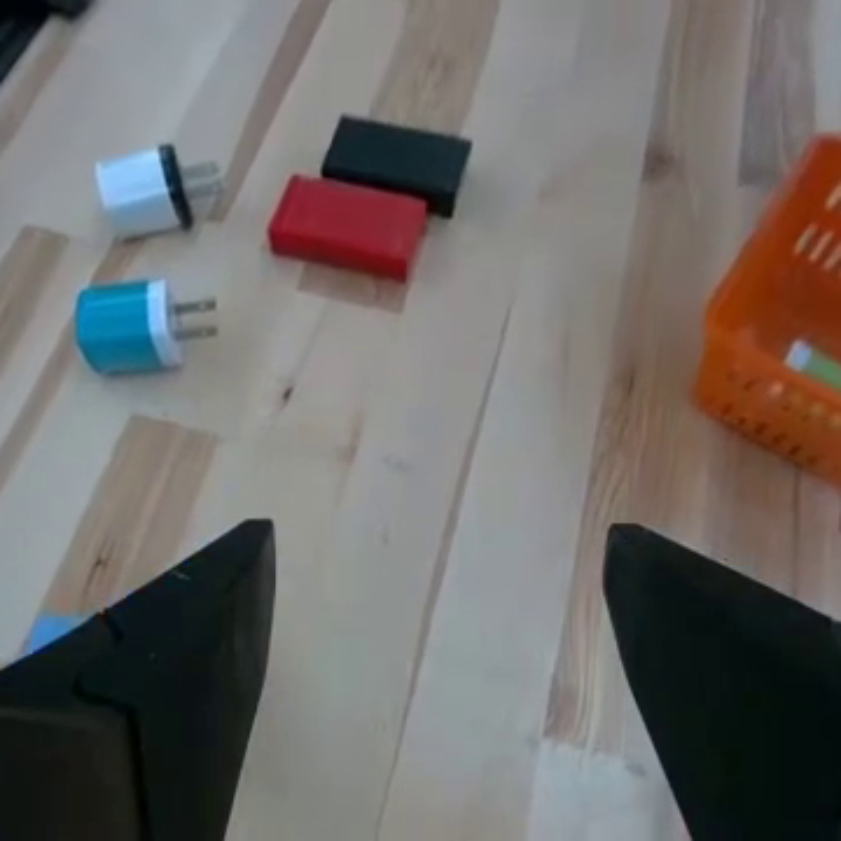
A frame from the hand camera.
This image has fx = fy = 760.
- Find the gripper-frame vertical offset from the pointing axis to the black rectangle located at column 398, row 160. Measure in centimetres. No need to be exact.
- The up/down move of the end effector in its own frame that lines it up with the black rectangle located at column 398, row 160 is 5 cm up.
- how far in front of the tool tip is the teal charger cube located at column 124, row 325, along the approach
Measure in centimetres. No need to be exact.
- Roughly 19 cm ahead of the tips.
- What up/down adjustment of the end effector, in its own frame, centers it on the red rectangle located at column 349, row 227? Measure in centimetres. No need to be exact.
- The gripper's vertical error to the red rectangle located at column 349, row 227, expressed in its own frame, is 2 cm up.
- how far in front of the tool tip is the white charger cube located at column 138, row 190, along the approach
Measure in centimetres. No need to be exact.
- Roughly 24 cm ahead of the tips.
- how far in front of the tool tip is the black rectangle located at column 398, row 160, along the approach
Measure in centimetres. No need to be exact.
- Roughly 26 cm ahead of the tips.
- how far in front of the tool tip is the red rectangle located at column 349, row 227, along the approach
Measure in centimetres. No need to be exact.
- Roughly 23 cm ahead of the tips.
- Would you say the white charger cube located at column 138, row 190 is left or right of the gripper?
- Should be left.
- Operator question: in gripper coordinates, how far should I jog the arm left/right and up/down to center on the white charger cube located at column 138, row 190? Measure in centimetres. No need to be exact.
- It's 11 cm to the left and 4 cm up in the gripper's frame.
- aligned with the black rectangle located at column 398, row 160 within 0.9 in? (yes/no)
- no
